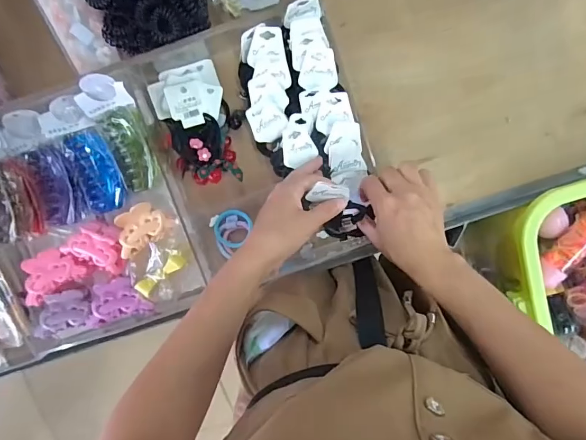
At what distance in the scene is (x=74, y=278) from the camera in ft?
1.632

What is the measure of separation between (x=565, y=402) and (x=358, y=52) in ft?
1.364

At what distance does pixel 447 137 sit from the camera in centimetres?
52.3

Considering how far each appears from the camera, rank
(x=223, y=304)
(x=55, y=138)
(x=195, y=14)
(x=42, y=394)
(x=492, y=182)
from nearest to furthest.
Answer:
(x=223, y=304), (x=195, y=14), (x=55, y=138), (x=492, y=182), (x=42, y=394)

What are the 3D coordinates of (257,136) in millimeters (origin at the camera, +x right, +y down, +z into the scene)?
(-44, -102, 490)

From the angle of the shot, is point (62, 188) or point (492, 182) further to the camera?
point (492, 182)

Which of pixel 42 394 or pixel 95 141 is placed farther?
pixel 42 394

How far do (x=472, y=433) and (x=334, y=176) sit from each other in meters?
0.318

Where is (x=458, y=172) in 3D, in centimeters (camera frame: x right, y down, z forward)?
(22.1, -6.4, 53.1)

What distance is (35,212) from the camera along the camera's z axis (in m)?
0.485

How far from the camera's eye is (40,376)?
4.258 feet

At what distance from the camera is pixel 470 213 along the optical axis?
0.541 m

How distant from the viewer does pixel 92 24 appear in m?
0.453

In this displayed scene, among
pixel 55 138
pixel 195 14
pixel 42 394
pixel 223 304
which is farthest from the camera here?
pixel 42 394

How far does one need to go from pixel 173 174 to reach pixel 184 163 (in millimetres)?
23

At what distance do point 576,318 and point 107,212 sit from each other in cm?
63.0

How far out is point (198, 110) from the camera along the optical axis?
0.480m

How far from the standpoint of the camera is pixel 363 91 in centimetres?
50.5

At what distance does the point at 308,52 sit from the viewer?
455 millimetres

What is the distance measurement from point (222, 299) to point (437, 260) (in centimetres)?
21.2

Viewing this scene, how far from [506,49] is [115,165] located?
50.2 cm

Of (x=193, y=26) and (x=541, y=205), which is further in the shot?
(x=541, y=205)

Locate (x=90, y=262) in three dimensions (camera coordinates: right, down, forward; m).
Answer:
(-0.252, 0.053, 0.496)
